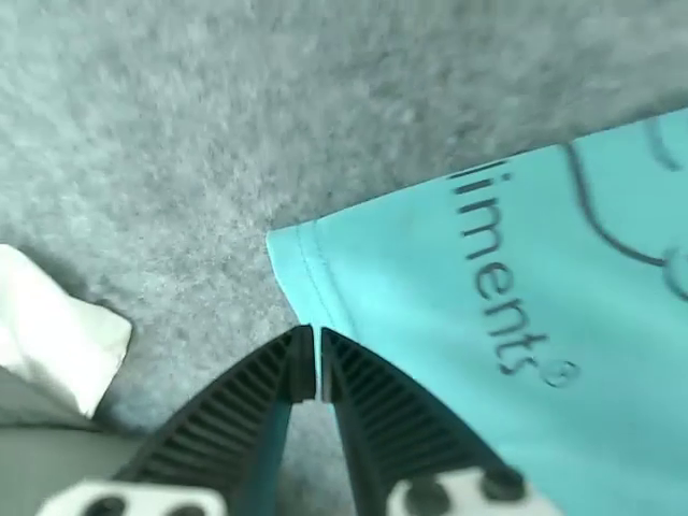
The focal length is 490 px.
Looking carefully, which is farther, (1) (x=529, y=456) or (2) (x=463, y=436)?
(1) (x=529, y=456)

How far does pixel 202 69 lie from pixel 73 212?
2.47 inches

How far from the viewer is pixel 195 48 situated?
0.144 m

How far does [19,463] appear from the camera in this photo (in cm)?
16.2

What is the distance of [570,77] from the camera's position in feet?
0.469

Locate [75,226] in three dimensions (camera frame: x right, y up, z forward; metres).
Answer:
(-0.084, 0.009, 0.160)

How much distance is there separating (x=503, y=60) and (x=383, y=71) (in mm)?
34

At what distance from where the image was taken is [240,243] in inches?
6.43

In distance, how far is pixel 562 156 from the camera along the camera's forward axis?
14.9 centimetres

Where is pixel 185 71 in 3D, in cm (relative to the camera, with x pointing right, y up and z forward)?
(-4.4, 5.4, 14.5)

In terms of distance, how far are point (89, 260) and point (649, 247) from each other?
18.0 centimetres

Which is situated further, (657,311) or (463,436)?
(657,311)

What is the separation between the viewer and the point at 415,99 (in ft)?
0.476

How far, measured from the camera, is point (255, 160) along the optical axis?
6.04 inches

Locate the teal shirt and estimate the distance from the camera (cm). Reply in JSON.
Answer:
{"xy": [516, 324], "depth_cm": 16.0}

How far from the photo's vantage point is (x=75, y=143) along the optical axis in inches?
6.03

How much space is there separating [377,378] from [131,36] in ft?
0.390
